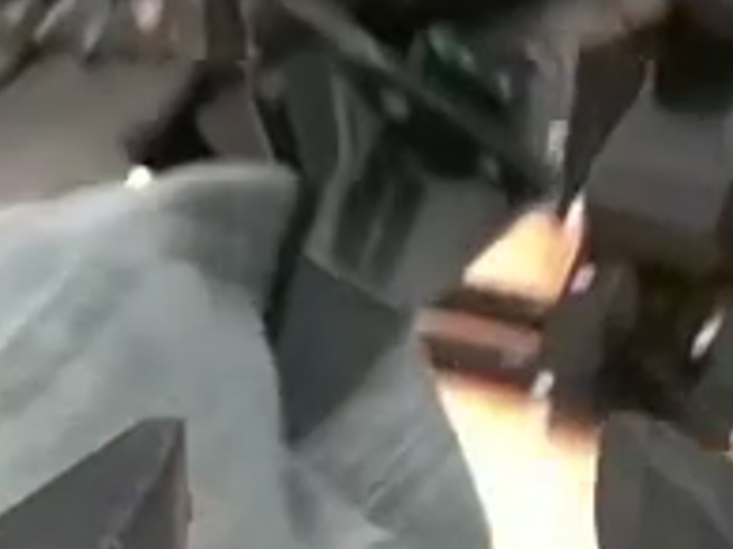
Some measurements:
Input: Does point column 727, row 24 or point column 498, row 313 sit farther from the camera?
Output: My answer is point column 498, row 313.
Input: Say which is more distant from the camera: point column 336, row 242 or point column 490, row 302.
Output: Point column 490, row 302, it's more distant.
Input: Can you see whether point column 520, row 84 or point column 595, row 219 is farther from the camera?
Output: That would be point column 595, row 219.
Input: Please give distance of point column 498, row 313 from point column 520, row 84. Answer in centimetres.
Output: 51.4 cm or so.
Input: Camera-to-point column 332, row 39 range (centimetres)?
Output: It's about 26.0 cm away.
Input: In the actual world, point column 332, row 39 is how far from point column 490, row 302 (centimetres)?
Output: They're about 50.9 cm apart.
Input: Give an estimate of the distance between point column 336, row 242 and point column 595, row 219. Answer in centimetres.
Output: Looks like 41.2 cm.
